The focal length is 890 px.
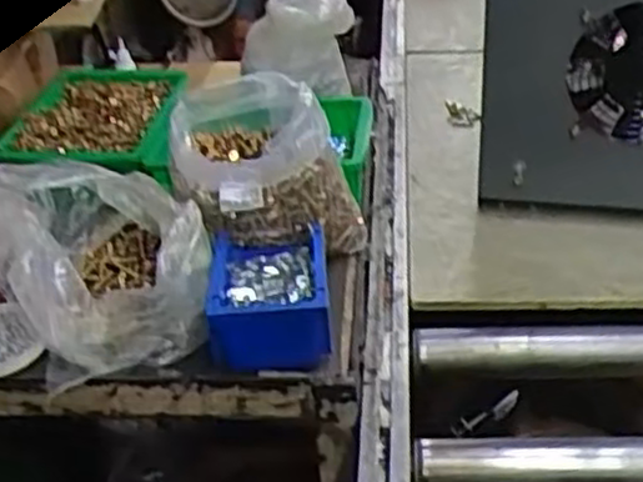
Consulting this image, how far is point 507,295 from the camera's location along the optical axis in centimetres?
85.9

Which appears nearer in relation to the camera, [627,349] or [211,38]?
[627,349]

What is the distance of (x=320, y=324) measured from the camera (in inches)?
29.54

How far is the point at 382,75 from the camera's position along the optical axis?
1.288 metres

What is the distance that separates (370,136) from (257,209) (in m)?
0.342

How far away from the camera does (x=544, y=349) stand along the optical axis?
833mm

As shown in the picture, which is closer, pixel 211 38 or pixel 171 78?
pixel 171 78

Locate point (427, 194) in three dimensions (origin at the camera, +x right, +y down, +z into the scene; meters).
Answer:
(0.124, -0.055, 1.039)

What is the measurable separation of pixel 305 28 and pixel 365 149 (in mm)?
174

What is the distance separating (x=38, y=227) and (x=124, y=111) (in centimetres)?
28.2

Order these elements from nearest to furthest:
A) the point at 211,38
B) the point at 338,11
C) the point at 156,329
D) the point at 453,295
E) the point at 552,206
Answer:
1. the point at 156,329
2. the point at 453,295
3. the point at 552,206
4. the point at 338,11
5. the point at 211,38

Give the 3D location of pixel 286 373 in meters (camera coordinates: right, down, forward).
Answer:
(-0.029, 0.112, 0.756)

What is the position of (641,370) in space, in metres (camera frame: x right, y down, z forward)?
(0.300, 0.121, 0.824)

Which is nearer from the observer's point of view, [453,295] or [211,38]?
[453,295]

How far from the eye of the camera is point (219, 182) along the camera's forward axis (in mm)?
811

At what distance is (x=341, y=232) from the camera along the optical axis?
884mm

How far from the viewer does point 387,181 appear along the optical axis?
1.067 m

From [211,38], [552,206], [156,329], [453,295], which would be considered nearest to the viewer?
[156,329]

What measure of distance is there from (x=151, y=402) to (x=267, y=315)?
128 millimetres

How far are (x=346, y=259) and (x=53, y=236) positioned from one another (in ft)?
0.930

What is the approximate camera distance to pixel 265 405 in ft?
2.507

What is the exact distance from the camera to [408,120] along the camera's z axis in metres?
1.169

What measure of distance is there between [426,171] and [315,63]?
0.188m
